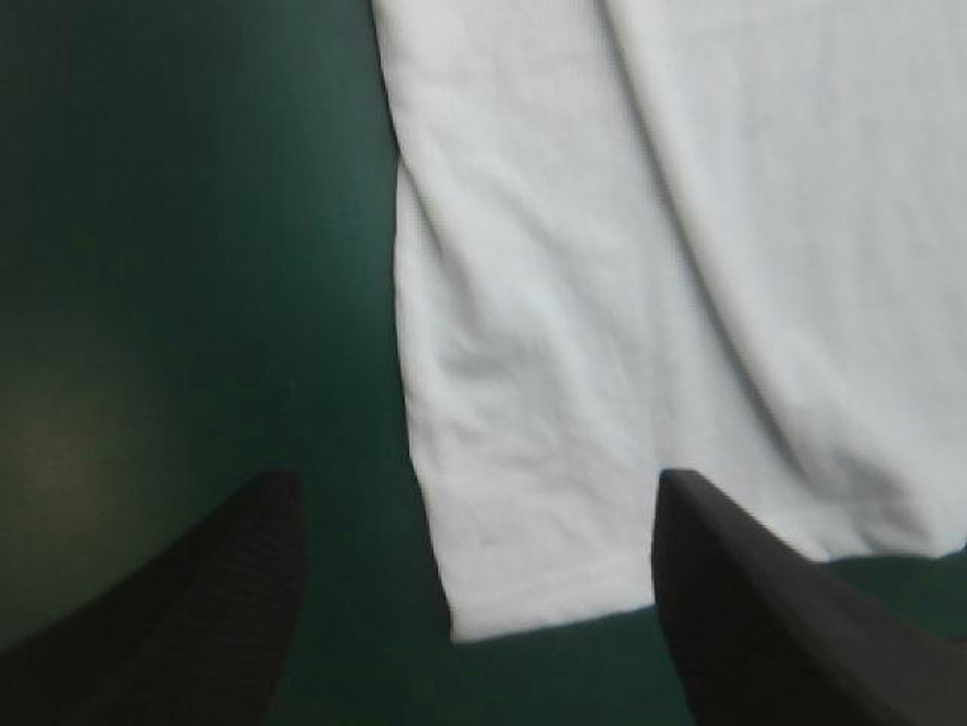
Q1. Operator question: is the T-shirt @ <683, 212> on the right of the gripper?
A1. Yes

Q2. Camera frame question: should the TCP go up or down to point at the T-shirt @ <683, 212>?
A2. up

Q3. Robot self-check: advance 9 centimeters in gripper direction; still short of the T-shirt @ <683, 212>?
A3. Yes

